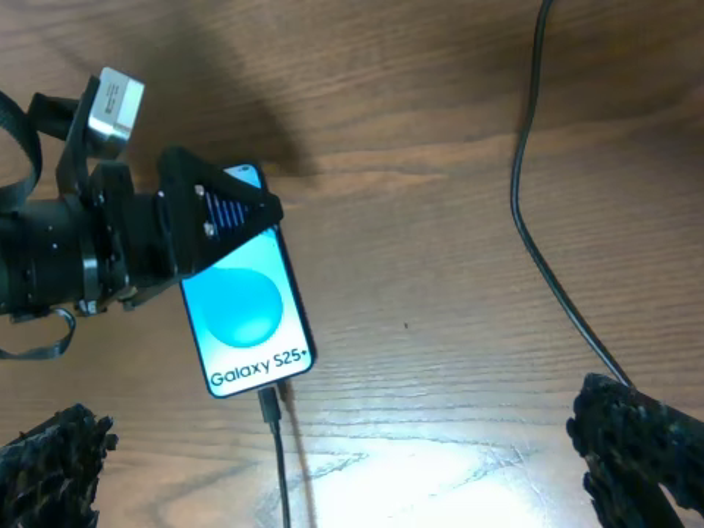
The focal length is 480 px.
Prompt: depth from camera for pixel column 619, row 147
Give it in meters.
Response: Approximately 0.302 meters.

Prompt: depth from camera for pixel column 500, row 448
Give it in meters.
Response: Approximately 0.309 meters.

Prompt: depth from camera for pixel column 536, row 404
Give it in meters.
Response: Approximately 0.305 meters.

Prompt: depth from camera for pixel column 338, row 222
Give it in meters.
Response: Approximately 0.338 meters.

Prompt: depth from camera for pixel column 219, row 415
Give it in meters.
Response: Approximately 0.352 meters.

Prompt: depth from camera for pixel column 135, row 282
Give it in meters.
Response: Approximately 0.221 meters.

